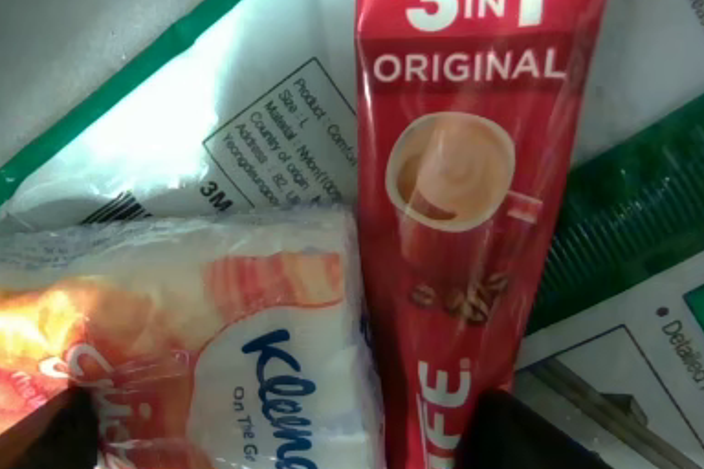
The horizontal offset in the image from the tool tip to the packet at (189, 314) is 0.4 inches left.
